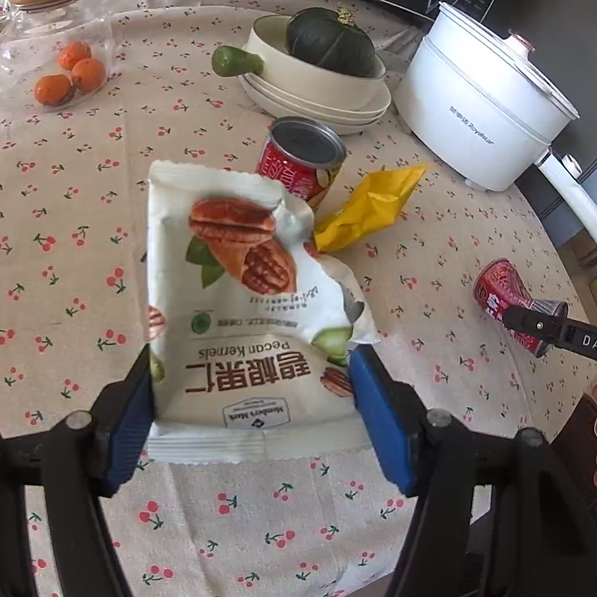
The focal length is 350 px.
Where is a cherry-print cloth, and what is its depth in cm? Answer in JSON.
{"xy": [14, 289], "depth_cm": 19.3}
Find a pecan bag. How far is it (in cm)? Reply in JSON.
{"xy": [254, 319], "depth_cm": 11.5}
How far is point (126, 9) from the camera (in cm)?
33.2
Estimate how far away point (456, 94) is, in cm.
30.6
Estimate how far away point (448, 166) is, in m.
0.386
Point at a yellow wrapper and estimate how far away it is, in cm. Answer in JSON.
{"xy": [379, 198], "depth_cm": 22.9}
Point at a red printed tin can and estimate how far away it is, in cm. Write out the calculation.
Position in the image: (304, 154)
Endpoints: (267, 137), (335, 176)
Apparent size = √((335 − 267)² + (176 − 137)²) = 78 px
True size ≈ 4.7 cm
Depth = focal length × true size ÷ apparent size = 350 × 4.7 ÷ 78 = 21.1 cm
